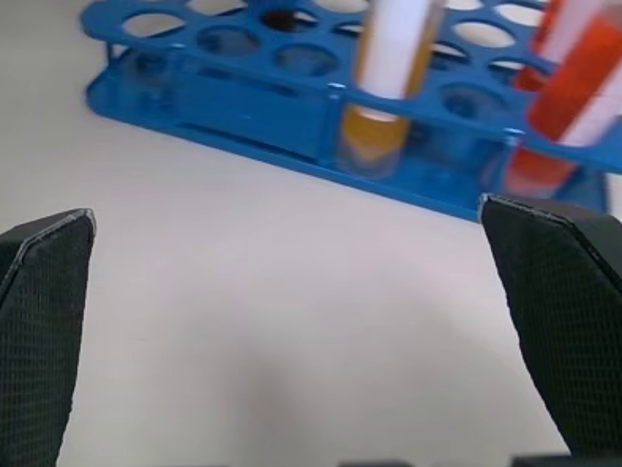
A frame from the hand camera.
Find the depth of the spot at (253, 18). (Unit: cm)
about 29 cm
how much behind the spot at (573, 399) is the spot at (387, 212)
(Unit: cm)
about 20 cm
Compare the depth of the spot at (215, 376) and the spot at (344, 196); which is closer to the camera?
the spot at (215, 376)
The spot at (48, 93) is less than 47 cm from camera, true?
yes
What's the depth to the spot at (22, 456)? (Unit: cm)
about 7 cm
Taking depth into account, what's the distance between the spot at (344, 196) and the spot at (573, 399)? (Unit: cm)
about 20 cm
